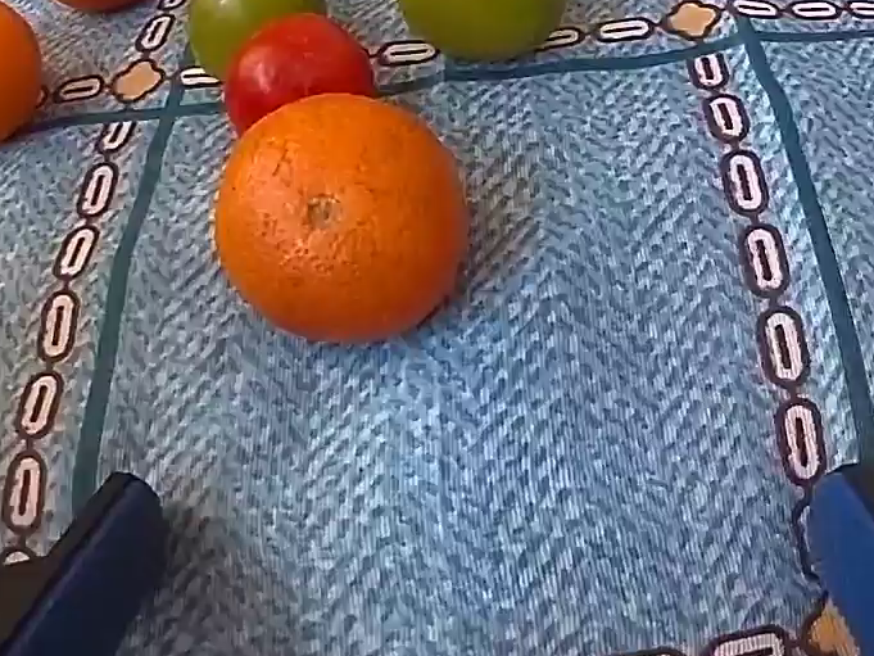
Q1. In the robot's view, is the big orange near 339,203 narrower than 0.6 in? Answer in JSON.
A1. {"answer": false}

Q2. If the robot picked up the big orange near 339,203 and carried it over to the red tomato near 297,58, would it move up or down in the image? Answer in JSON.
A2. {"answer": "up"}

